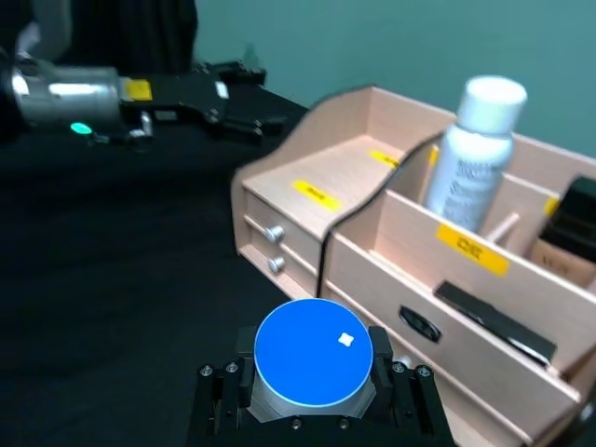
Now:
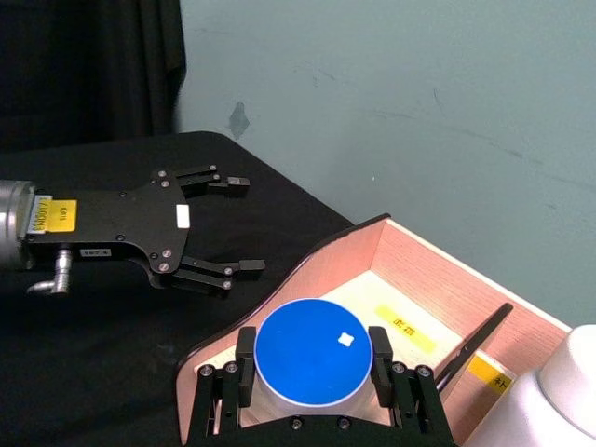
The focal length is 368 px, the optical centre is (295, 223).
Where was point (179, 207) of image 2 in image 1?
[218, 83]
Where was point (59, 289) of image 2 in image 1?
[147, 134]
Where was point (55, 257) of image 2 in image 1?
[140, 115]
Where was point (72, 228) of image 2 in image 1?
[149, 98]
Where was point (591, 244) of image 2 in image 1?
[543, 100]
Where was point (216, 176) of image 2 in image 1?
[242, 67]
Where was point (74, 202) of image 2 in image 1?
[147, 82]
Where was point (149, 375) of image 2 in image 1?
[206, 223]
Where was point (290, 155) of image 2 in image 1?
[298, 83]
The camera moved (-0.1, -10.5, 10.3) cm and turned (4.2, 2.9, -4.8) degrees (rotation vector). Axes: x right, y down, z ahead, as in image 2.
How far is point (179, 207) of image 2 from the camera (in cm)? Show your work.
Same point in image 1: (218, 83)
Lens distortion: small
Without the rotation = (218, 83) rotated by (-4.2, -2.9, 4.8) degrees = (211, 105)
Disparity in y = 105 − 207 = -102 px
Pixels from centre = 105 − 223 = -118 px
Depth = (focal length × move down − pixels from centre × move ahead) / disparity = (368 × (-10.5) − (-118) × 10.3) / (-102) = (-3864 − (-1215.4)) / (-102) = -2648.6 / (-102) = 26.0 cm
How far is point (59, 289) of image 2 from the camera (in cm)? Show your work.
Same point in image 1: (147, 134)
Lens distortion: small
Without the rotation = (147, 134) rotated by (-4.2, -2.9, 4.8) degrees = (134, 148)
Disparity in y = 148 − 289 = -141 px
Pixels from centre = 148 − 223 = -75 px
Depth = (focal length × move down − pixels from centre × move ahead) / disparity = (368 × (-10.5) − (-75) × 10.3) / (-141) = (-3864 − (-772.5)) / (-141) = -3091.5 / (-141) = 21.9 cm
